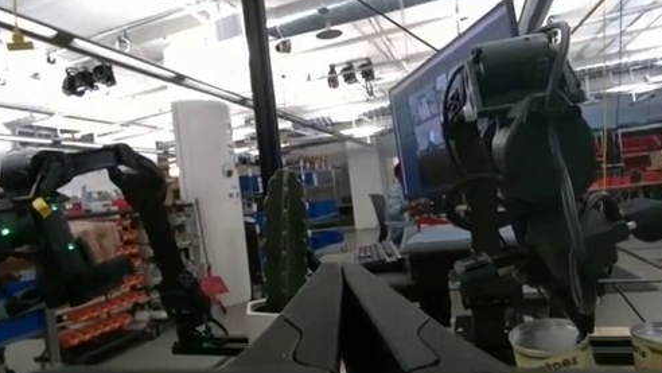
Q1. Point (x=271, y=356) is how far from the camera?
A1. 0.060 metres

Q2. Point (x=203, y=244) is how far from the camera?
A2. 4.581 metres

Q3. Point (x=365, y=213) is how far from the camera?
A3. 5.018 metres

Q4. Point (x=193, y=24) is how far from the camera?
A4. 3.814 metres

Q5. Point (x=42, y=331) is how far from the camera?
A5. 2.591 metres

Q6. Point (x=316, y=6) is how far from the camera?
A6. 3.450 metres

